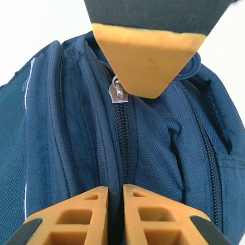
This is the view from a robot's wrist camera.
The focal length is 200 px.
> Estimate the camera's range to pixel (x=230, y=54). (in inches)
Estimated at 9.8 in.
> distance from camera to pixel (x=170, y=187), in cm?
It's roughly 10.1 cm from the lens.
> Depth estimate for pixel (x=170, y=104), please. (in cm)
Around 12.0 cm.
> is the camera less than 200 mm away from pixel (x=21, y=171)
yep
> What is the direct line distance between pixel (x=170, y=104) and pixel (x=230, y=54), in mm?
Roughly 182 mm.
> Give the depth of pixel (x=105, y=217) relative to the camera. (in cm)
6.5 cm.
